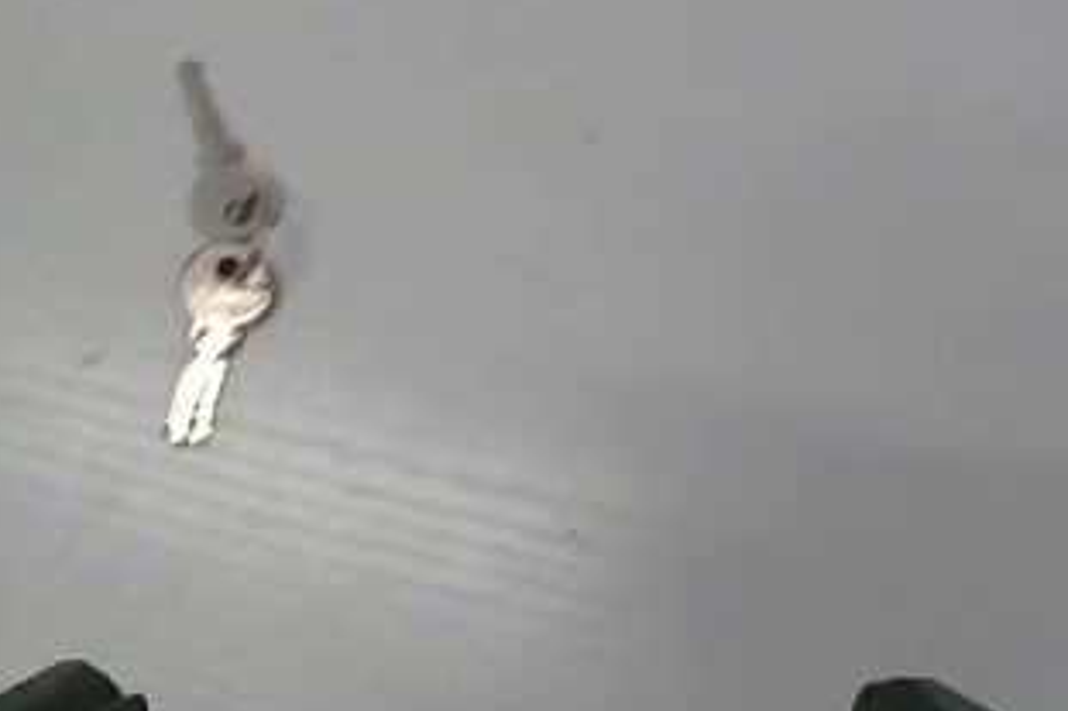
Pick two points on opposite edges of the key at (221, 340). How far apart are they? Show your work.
Real span ~ 4.1 cm
Edges: (211, 434), (233, 243)
Apparent span = sqrt((233 - 211)**2 + (434 - 243)**2) = 192 px
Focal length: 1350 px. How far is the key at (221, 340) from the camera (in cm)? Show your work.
Distance = focal length * real span / apparent span = 1350 * 4.1 / 192 = 28.8 cm
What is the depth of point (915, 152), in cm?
28.9
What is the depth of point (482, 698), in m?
0.28
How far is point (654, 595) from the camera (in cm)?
27.8
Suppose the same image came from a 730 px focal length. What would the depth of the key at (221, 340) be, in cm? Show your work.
Distance = focal length * real span / apparent span = 730 * 4.1 / 192 = 15.6 cm
